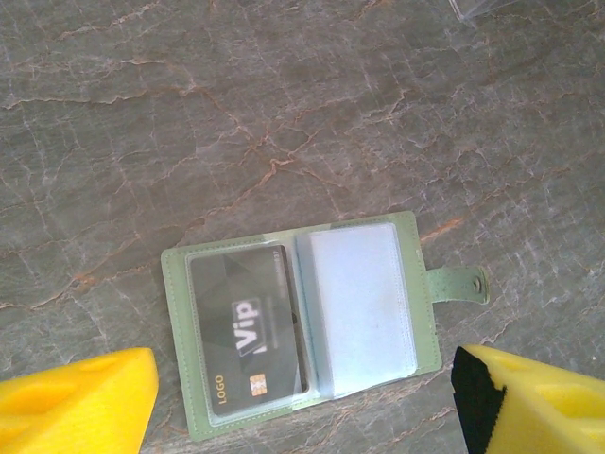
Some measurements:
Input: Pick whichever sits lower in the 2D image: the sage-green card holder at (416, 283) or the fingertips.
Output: the fingertips
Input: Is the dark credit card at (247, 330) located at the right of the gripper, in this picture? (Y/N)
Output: N
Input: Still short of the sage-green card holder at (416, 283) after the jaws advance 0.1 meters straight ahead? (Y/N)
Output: Y
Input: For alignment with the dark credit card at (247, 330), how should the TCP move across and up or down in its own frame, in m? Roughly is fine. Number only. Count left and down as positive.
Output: (0.03, 0.07)
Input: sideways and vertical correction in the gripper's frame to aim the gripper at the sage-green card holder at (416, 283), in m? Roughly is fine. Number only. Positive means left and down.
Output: (-0.07, 0.06)
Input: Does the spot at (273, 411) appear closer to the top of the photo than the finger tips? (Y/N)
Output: N
